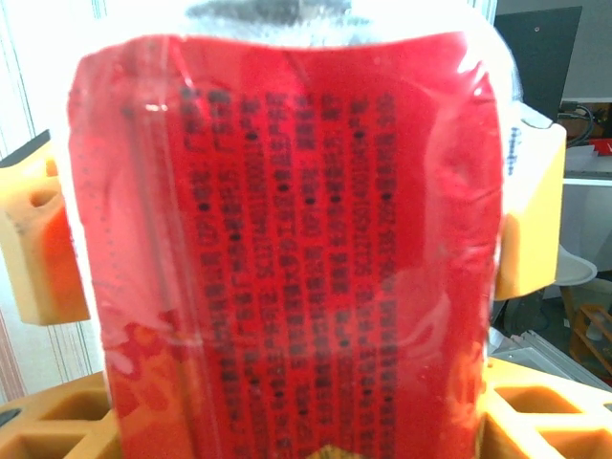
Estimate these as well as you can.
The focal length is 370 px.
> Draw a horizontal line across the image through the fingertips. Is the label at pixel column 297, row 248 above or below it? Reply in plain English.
The label at pixel column 297, row 248 appears above the fingertips in the image.
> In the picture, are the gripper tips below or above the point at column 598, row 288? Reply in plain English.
In the picture, the gripper tips are below the point at column 598, row 288.
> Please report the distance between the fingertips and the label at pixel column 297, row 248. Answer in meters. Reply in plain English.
Measured at the fingertips, my distance to the label at pixel column 297, row 248 is 0.052 metres.
